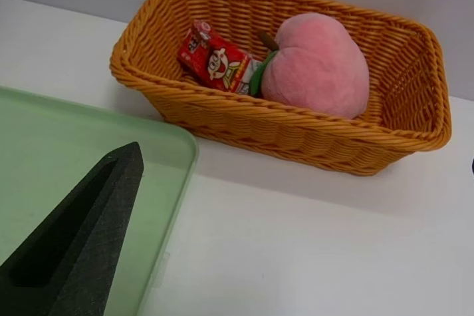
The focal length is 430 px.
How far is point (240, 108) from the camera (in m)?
0.339
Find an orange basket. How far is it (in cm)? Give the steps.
Location: (306, 138)
Edge pixels: (121, 36), (450, 113)
Size in pixels = √((450 - 121)² + (113 - 36)²) = 338 px
True size ≈ 29.2 cm
Depth = focal length · true size / size in pixels = 430 · 29.2 / 338 = 37.1 cm
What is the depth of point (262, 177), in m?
0.409
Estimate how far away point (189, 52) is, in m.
0.447
